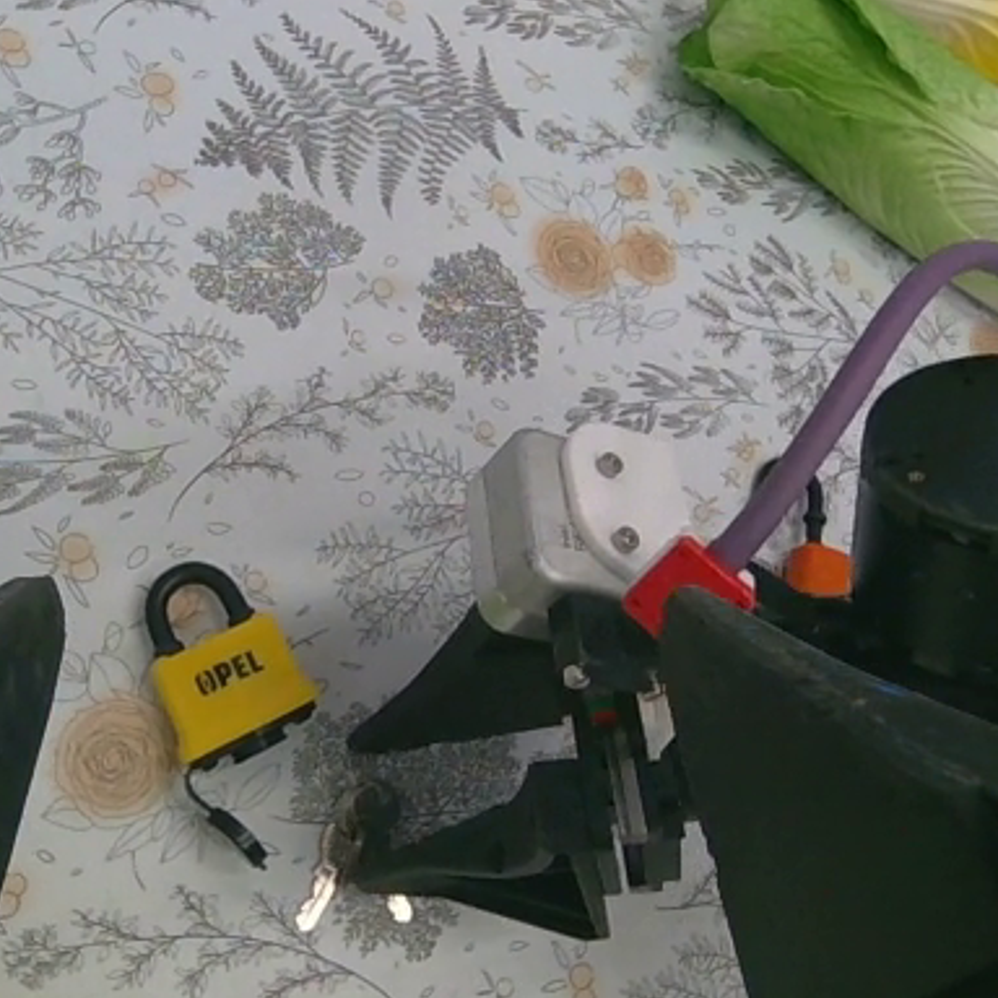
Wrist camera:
For the padlock seen at (235, 692), what's the left/right correction for the gripper? [millimetres]

left 41

How much reach is still needed along the approach axis to get level with the padlock seen at (235, 692)? [millimetres]

75

